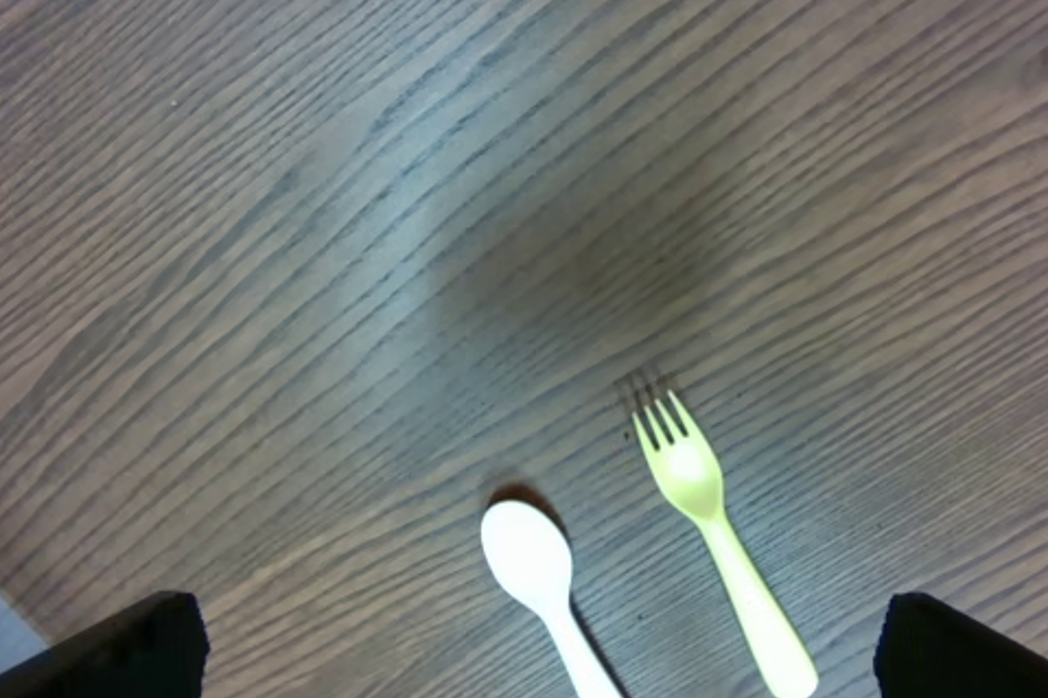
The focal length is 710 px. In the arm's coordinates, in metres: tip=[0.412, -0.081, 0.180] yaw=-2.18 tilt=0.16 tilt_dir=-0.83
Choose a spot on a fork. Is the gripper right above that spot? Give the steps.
Fork: at (683, 464)
Spot straight below the gripper: (516, 334)
Error right in the picture ≈ 0.066 m
Error up in the picture ≈ -0.051 m
Picture right, in the arm's axes = (cos(yaw), sin(yaw)) = (cos(-2.18), sin(-2.18)) = (-0.572, -0.820)
Picture up, in the arm's axes = (-sin(yaw), cos(yaw)) = (0.820, -0.572)
Move = error right * picture right + error up * picture up = 0.066 * (-0.572, -0.820) + (-0.051) * (0.820, -0.572) = (-0.080, -0.025) m
Goal = tip + move = (0.412, -0.081) + (-0.080, -0.025) = (0.332, -0.106) m
Length of the move = sqrt((-0.080)^2 + (-0.025)^2) = 0.084 m
Lined up (within 0.02 m)? 0.084 >= 0.02, so no
